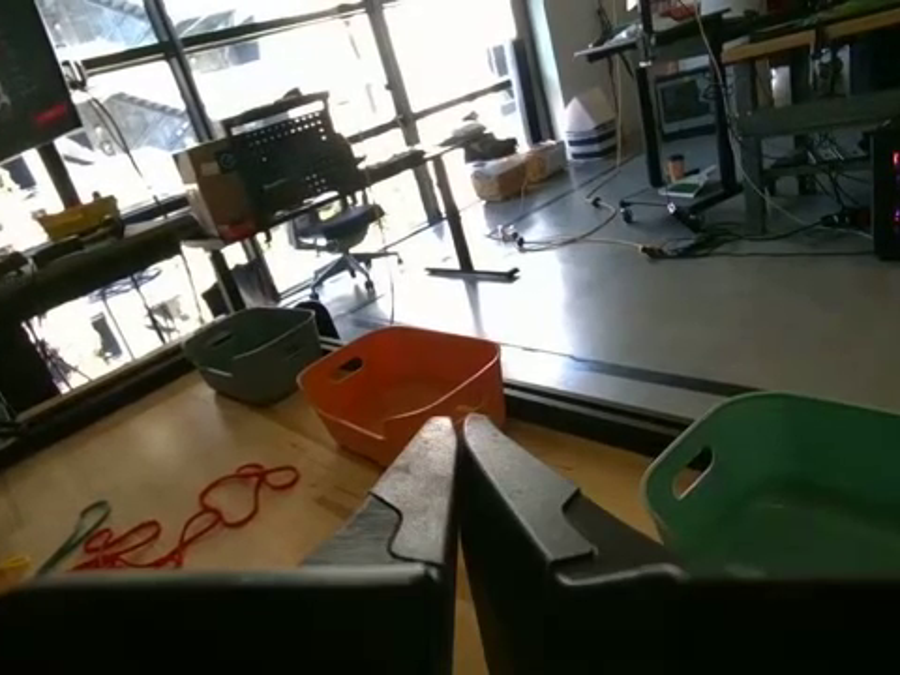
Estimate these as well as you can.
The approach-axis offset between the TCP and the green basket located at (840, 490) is 13.6 centimetres.
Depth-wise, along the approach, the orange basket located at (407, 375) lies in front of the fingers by 37.6 centimetres.
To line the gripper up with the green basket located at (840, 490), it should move 18.7 centimetres right and 10.5 centimetres down.
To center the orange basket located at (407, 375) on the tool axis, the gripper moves 1.0 centimetres left and 15.5 centimetres down.
